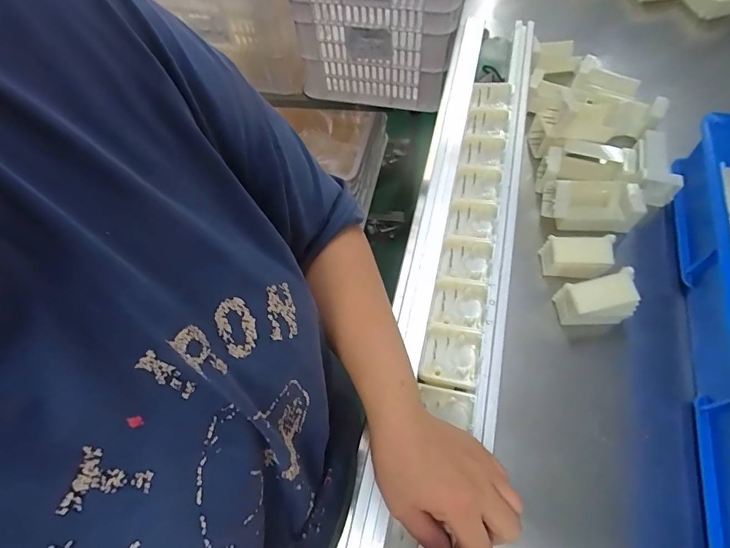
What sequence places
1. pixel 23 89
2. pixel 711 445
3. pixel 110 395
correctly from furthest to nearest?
pixel 711 445 > pixel 110 395 > pixel 23 89

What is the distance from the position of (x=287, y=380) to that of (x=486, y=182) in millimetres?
337

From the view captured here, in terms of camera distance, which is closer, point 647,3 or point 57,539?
point 57,539

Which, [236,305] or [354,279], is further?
[354,279]

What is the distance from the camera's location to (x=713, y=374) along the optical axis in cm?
45.5

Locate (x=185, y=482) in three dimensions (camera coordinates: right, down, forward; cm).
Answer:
(-8.8, 10.2, 19.5)

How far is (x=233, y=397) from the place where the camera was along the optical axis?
210 mm

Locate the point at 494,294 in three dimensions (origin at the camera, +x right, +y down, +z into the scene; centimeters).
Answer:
(13.4, 2.1, 41.4)

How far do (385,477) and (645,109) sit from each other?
2.327 feet

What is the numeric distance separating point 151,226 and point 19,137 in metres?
0.055

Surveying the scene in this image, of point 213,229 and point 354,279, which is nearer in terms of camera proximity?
point 213,229

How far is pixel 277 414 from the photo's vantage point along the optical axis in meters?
0.243

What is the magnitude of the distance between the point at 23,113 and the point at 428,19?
81.3cm

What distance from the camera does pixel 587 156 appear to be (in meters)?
0.616

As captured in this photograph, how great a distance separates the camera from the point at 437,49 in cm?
82.9

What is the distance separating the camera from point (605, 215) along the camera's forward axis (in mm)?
561

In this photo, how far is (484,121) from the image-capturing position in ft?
1.712

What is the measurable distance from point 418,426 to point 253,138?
0.225 metres

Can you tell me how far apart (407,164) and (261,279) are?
154.0cm

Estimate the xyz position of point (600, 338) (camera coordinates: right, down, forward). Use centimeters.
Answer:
(31.6, 8.7, 53.6)

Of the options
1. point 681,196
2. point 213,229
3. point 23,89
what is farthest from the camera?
point 681,196

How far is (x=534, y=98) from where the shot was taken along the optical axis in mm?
669

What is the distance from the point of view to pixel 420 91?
3.117 ft
